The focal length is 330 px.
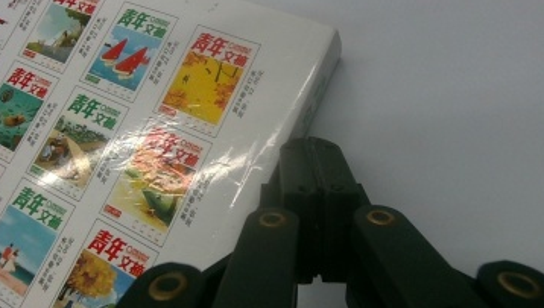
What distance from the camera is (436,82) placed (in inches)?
4.24

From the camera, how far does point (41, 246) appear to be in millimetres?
107

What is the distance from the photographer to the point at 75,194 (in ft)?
0.360

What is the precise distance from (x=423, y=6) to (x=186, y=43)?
85mm

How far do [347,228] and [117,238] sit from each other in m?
0.072

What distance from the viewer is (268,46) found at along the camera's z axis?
108mm

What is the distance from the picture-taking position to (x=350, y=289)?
0.239 feet

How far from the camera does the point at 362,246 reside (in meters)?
0.063

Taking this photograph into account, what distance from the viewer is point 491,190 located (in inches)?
3.79

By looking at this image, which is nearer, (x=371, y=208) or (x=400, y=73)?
(x=371, y=208)

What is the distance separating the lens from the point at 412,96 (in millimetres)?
109

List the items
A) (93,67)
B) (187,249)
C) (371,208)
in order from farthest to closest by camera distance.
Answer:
(93,67)
(187,249)
(371,208)

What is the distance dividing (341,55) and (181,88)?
0.190ft

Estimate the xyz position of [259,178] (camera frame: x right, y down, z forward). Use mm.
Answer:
(-4, 7, 99)

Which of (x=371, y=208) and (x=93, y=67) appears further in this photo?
(x=93, y=67)

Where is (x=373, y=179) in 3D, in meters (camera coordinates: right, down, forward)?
(0.033, 0.008, 0.106)

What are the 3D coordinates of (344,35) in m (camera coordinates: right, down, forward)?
(0.027, -0.044, 0.121)

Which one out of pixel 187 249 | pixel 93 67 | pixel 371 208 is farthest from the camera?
pixel 93 67

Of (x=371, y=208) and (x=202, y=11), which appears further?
(x=202, y=11)

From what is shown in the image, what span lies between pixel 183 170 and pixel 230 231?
0.025 metres

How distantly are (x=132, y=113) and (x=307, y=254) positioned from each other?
0.077 meters

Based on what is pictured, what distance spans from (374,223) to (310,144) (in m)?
0.033

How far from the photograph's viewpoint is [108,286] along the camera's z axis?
10.1 centimetres
